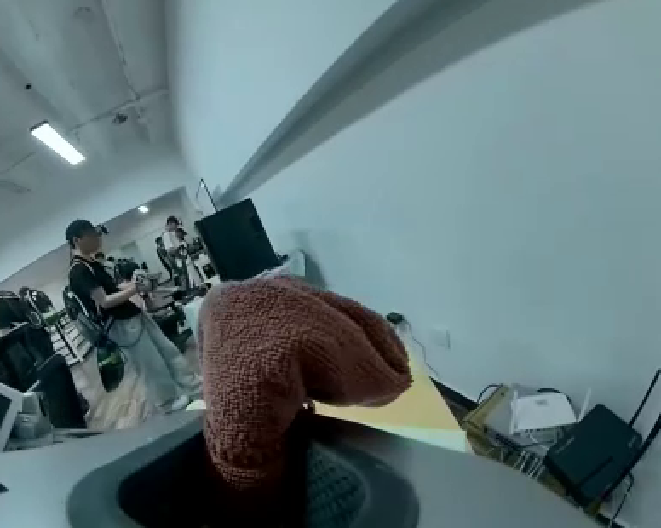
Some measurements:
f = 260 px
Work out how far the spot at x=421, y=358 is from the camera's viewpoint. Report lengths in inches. 51in.
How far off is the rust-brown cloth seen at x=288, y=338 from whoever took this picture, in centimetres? 7cm.
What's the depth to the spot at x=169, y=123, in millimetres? 3393mm.
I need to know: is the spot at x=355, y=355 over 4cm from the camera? Yep.
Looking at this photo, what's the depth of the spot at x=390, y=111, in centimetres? 87cm.
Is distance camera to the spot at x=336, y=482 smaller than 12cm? Yep.
